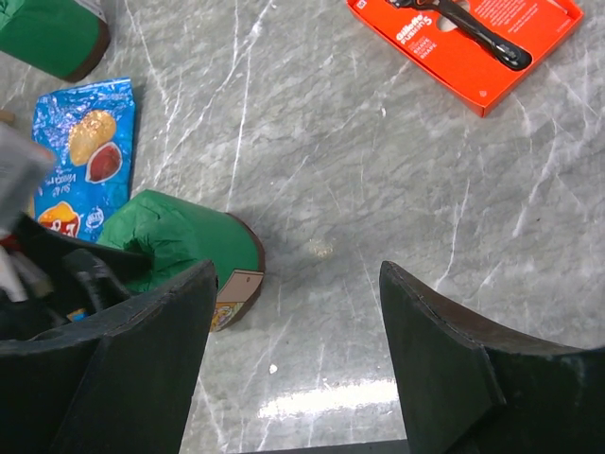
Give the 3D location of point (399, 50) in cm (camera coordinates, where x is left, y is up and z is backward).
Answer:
(-8.2, 16.0, -34.0)

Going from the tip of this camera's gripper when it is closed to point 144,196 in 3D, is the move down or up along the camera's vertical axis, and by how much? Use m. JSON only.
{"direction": "up", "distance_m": 0.042}

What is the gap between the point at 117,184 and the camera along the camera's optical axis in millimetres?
449

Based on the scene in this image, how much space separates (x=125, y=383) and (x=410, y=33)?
351 mm

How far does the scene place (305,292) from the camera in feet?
1.16

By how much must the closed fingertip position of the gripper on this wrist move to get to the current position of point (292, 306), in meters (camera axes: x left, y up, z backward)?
(0.011, -0.060, -0.206)

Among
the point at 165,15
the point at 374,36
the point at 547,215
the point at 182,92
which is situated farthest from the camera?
the point at 165,15

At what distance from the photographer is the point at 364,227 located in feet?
1.11

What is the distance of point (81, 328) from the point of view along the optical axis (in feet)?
0.27

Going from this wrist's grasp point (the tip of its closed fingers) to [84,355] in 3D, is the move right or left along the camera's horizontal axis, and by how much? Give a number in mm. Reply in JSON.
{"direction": "left", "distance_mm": 34}

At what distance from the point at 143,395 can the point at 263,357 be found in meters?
0.29

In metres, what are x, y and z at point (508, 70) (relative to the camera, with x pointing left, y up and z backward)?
(-0.160, 0.125, -0.297)

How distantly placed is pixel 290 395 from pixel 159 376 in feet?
0.92

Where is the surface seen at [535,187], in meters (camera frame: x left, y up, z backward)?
(-0.177, 0.029, -0.289)

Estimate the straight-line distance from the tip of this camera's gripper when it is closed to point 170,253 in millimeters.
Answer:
164

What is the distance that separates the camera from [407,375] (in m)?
0.11

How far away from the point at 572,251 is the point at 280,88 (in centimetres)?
30.4

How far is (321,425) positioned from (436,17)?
0.38 meters

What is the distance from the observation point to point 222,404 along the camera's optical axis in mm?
372

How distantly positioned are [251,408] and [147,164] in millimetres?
305

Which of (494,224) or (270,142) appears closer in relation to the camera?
(494,224)

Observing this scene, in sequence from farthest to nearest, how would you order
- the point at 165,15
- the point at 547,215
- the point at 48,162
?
the point at 165,15
the point at 547,215
the point at 48,162

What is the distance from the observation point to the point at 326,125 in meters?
0.37

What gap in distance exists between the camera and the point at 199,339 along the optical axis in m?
0.13

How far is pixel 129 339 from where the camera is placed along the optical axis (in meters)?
0.08

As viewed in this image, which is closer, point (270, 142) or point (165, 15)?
point (270, 142)

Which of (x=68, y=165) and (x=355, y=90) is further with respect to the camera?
(x=68, y=165)
